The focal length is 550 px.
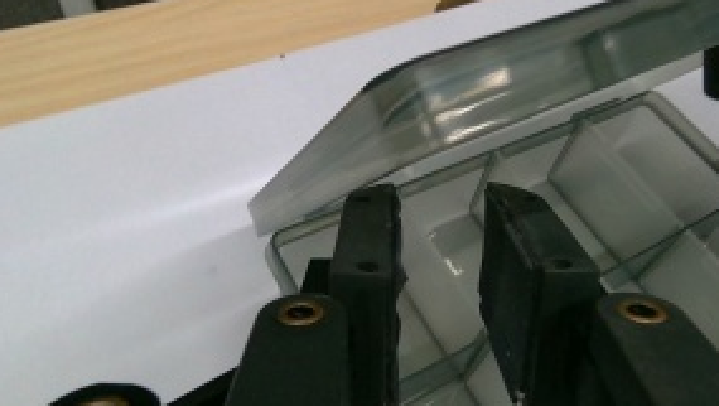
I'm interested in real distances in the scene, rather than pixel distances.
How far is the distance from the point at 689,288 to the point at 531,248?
173 millimetres

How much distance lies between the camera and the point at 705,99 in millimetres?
317

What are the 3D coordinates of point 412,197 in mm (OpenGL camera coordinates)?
(21, 2, -218)

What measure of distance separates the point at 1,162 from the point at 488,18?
0.270 meters

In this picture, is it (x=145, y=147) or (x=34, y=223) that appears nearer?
(x=34, y=223)

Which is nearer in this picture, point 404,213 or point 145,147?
point 404,213

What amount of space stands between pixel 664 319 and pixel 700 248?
0.164 metres

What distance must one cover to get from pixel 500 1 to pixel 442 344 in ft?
0.790

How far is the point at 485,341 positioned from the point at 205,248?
0.122 meters

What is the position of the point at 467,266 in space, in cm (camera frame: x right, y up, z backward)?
(4.7, -2.8, -23.4)

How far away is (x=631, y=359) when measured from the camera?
5.8 centimetres

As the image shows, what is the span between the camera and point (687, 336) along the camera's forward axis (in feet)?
0.201

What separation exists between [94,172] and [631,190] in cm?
23.2

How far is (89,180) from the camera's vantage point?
0.248 m

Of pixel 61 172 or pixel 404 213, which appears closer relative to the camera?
pixel 404 213

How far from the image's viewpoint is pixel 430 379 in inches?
7.05

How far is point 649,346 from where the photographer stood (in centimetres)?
6.0

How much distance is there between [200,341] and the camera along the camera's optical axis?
20.7 centimetres

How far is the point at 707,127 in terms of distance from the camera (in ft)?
0.996

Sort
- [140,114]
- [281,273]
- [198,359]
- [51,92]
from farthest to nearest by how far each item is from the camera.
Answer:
1. [51,92]
2. [140,114]
3. [198,359]
4. [281,273]

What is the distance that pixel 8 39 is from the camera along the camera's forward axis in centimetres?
32.6

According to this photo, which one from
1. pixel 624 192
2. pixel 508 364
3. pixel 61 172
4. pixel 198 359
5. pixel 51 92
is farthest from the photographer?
pixel 51 92

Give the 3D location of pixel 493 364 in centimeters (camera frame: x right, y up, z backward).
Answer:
(4.5, -5.5, -17.9)
